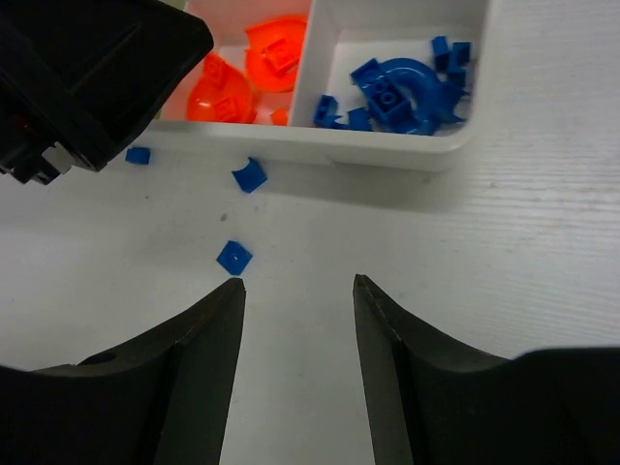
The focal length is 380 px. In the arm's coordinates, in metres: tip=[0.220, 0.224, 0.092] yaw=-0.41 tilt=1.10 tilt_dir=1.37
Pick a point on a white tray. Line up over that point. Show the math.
White tray: at (350, 33)
Spot straight below the gripper: (352, 290)
Error right in the picture ≈ 0.009 m
Error up in the picture ≈ 0.150 m
Picture right, in the arm's axes = (cos(yaw), sin(yaw)) = (cos(-0.41), sin(-0.41)) = (0.917, -0.399)
Picture up, in the arm's axes = (-sin(yaw), cos(yaw)) = (0.399, 0.917)
Move = error right × picture right + error up × picture up = 0.009 × (0.917, -0.399) + 0.150 × (0.399, 0.917) = (0.068, 0.134) m
Goal = tip + move = (0.220, 0.224) + (0.068, 0.134) = (0.288, 0.358) m
Distance to move = √(0.068² + 0.134²) = 0.150 m
Lined up to begin with (within 0.02 m)? 0.150 ≥ 0.02, so no
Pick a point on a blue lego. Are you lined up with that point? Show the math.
Blue lego: at (235, 257)
Spot straight below the gripper: (352, 290)
Error right in the picture ≈ -0.072 m
Error up in the picture ≈ 0.022 m
Picture right, in the arm's axes = (cos(yaw), sin(yaw)) = (cos(-0.41), sin(-0.41)) = (0.917, -0.399)
Picture up, in the arm's axes = (-sin(yaw), cos(yaw)) = (0.399, 0.917)
Move = error right × picture right + error up × picture up = -0.072 × (0.917, -0.399) + 0.022 × (0.399, 0.917) = (-0.057, 0.049) m
Goal = tip + move = (0.220, 0.224) + (-0.057, 0.049) = (0.163, 0.273) m
Distance to move = √((-0.057)² + 0.049²) = 0.075 m
Lined up (within 0.02 m)? 0.075 ≥ 0.02, so no
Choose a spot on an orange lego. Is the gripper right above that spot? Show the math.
Orange lego: at (276, 39)
Spot straight below the gripper: (352, 290)
Error right in the picture ≈ -0.031 m
Error up in the picture ≈ 0.146 m
Picture right, in the arm's axes = (cos(yaw), sin(yaw)) = (cos(-0.41), sin(-0.41)) = (0.917, -0.399)
Picture up, in the arm's axes = (-sin(yaw), cos(yaw)) = (0.399, 0.917)
Move = error right × picture right + error up × picture up = -0.031 × (0.917, -0.399) + 0.146 × (0.399, 0.917) = (0.030, 0.146) m
Goal = tip + move = (0.220, 0.224) + (0.030, 0.146) = (0.250, 0.370) m
Distance to move = √(0.030² + 0.146²) = 0.149 m
Lined up (within 0.02 m)? 0.149 ≥ 0.02, so no
